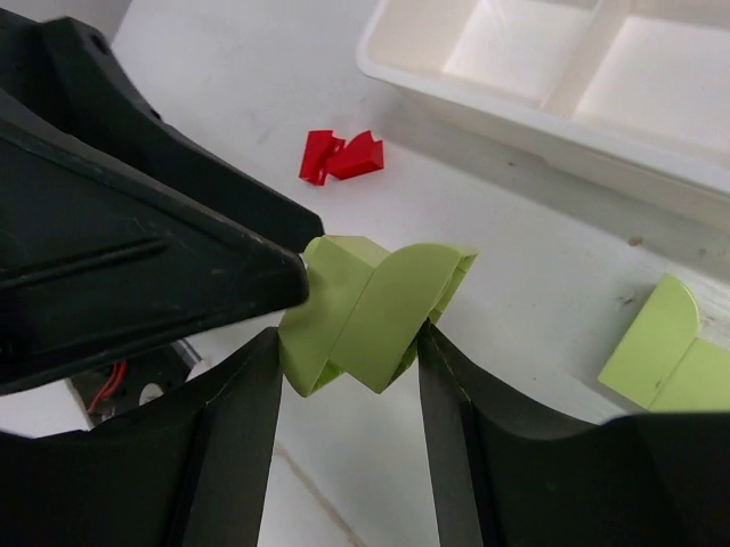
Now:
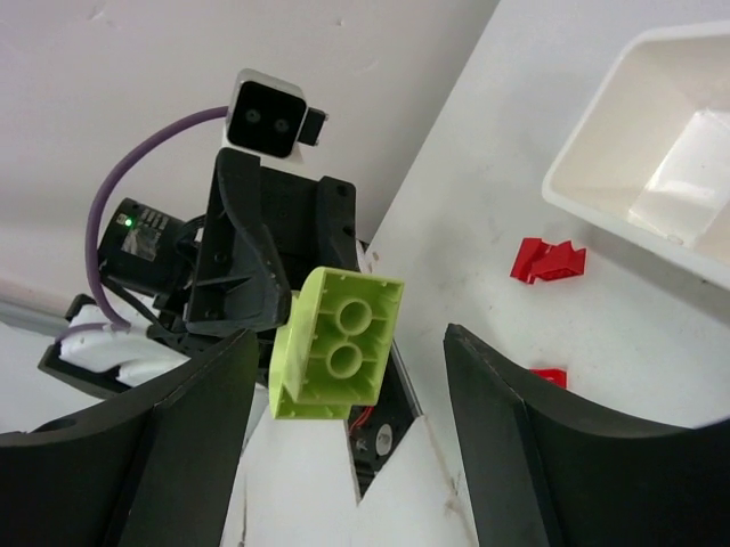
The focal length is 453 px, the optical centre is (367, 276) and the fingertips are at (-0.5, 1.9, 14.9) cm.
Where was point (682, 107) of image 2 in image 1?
out of view
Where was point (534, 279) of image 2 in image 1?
[325, 179]
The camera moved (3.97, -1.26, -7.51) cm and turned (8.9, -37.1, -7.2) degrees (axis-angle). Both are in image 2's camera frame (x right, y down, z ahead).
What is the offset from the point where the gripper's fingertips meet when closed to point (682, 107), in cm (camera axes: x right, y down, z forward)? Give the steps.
In image 1: out of view, so can't triangulate
Depth ≈ 24.8 cm
Right of the camera ≈ 17.6 cm
Down from the camera ≈ -9.4 cm
Offset = (right, down, depth) - fingertips = (17.6, -9.4, 24.8) - (-0.5, 1.9, 14.9) = (18.1, -11.3, 9.9) cm
Would closing now pinch that exact spot? no
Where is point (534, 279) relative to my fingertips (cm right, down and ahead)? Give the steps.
In image 1: (325, 179)
Lens distortion: small
With the camera's turn undone = (325, 179) rotated by (-8.9, 37.1, 7.2) degrees = (656, 258)
Disparity in x = 656 - 534 = 122 px
Pixels from centre = 656 - 367 = 289 px
Depth = (focal length · move right - pixels from centre · move ahead) / disparity = (453 · 3.97 - 289 · (-7.51)) / 122 = (1798.41 - (-2170.39)) / 122 = 3968.8 / 122 = 32.5 cm
Right of the camera = (x - centre x) · depth / focal length = (534 - 367) · 32.5 / 453 = 12.0 cm
Down from the camera = (y - centre y) · depth / focal length = (279 - 276) · 32.5 / 453 = 0.2 cm
Offset = (right, down, depth) - fingertips = (12.0, 0.2, 32.5) - (-0.5, 1.9, 14.9) = (12.5, -1.7, 17.6) cm
Would closing now pinch that exact spot? no
